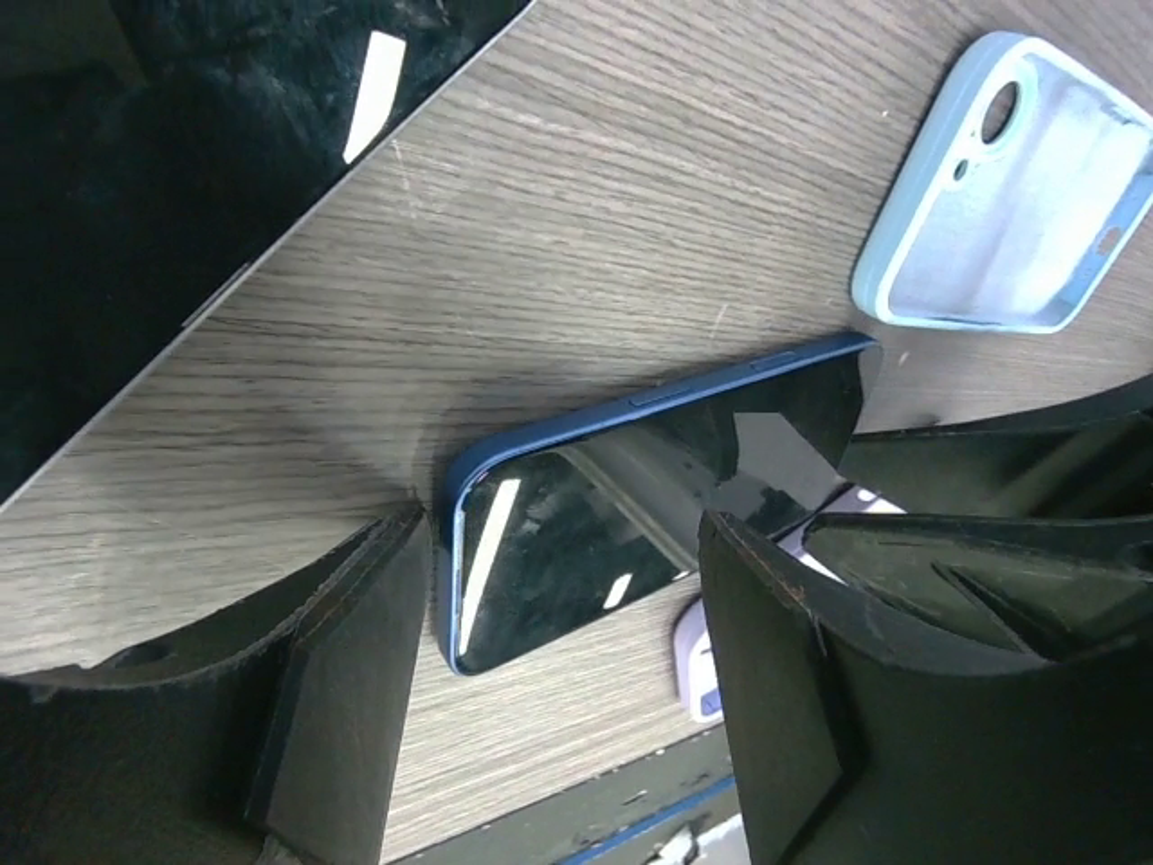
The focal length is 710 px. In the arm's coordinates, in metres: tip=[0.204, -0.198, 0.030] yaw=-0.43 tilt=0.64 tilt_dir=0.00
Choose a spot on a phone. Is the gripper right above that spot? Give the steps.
Phone: pixel (570, 512)
Going straight down, the gripper lands at: (532, 492)
Gap right in the picture ~ 0.010 m
Gap up in the picture ~ -0.011 m
Picture right, in the arm's axes = (cos(yaw), sin(yaw)) = (cos(-0.43), sin(-0.43)) = (0.909, -0.417)
Picture up, in the arm's axes = (-sin(yaw), cos(yaw)) = (0.417, 0.909)
Move = gap right * picture right + gap up * picture up = 0.010 * (0.909, -0.417) + (-0.011) * (0.417, 0.909) = (0.005, -0.014) m
Goal = tip + move = (0.204, -0.198) + (0.005, -0.014) = (0.209, -0.212) m
Length of the move = sqrt(0.005**2 + (-0.014)**2) = 0.015 m
Lined up (within 0.02 m)? 0.015 < 0.02, so yes
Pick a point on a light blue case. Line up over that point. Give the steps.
Light blue case: pixel (998, 233)
Going straight down, the gripper lands at: (532, 492)
Gap right in the picture ~ 0.182 m
Gap up in the picture ~ 0.023 m
Picture right, in the arm's axes = (cos(yaw), sin(yaw)) = (cos(-0.43), sin(-0.43)) = (0.909, -0.417)
Picture up, in the arm's axes = (-sin(yaw), cos(yaw)) = (0.417, 0.909)
Move = gap right * picture right + gap up * picture up = 0.182 * (0.909, -0.417) + 0.023 * (0.417, 0.909) = (0.175, -0.055) m
Goal = tip + move = (0.204, -0.198) + (0.175, -0.055) = (0.379, -0.253) m
Length of the move = sqrt(0.175**2 + (-0.055)**2) = 0.183 m
Lined up to begin with (within 0.02 m)? 0.183 >= 0.02, so no
